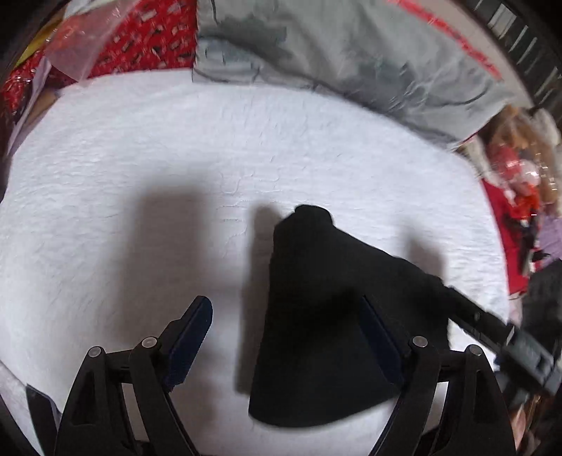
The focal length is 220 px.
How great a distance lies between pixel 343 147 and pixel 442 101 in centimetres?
30.7

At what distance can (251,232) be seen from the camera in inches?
5.81

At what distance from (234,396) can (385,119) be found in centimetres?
34.0

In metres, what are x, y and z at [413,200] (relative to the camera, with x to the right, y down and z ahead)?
(0.137, -0.034, 0.192)

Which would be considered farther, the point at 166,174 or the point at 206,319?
the point at 166,174

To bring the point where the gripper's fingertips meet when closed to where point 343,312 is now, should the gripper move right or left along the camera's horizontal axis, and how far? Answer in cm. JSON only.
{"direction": "right", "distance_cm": 3.5}

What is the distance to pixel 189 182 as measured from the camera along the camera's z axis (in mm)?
150

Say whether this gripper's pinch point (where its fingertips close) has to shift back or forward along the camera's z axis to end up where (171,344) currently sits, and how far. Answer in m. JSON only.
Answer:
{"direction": "back", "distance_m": 0.065}

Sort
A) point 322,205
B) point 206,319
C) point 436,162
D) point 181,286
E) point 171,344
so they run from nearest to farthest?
1. point 171,344
2. point 206,319
3. point 181,286
4. point 322,205
5. point 436,162

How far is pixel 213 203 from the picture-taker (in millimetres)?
148

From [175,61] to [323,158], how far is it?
246mm

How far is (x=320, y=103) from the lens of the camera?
0.726ft

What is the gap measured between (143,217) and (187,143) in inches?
2.87

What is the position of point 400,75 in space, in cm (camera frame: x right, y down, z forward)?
(20.3, -26.4, 24.8)

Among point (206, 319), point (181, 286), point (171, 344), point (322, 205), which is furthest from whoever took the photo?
point (322, 205)

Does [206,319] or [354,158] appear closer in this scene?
[206,319]

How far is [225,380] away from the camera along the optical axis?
111 millimetres

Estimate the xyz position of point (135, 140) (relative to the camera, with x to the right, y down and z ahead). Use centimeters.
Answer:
(-13.1, -8.5, 15.4)

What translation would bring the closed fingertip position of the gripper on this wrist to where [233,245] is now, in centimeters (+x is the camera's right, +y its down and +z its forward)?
(-3.0, -2.7, 1.3)

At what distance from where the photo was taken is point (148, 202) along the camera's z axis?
0.454ft

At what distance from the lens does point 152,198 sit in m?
0.140

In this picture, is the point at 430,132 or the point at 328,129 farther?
the point at 430,132

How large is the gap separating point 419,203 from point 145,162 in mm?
261

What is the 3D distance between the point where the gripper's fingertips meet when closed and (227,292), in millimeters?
33

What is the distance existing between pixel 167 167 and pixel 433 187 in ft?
0.922

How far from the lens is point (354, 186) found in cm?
17.9

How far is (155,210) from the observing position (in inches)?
5.43
